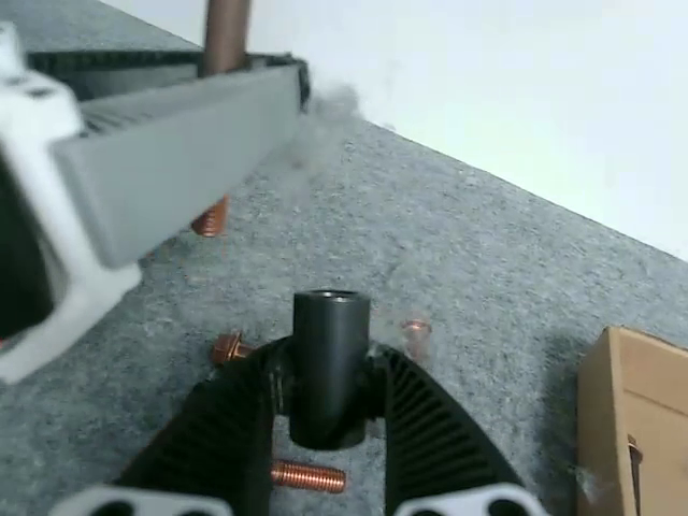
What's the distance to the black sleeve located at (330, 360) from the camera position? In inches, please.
4.6
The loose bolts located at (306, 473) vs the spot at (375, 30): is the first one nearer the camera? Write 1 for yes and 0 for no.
1
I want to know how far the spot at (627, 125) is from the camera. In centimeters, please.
38.4
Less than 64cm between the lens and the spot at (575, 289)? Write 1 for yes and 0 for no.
1
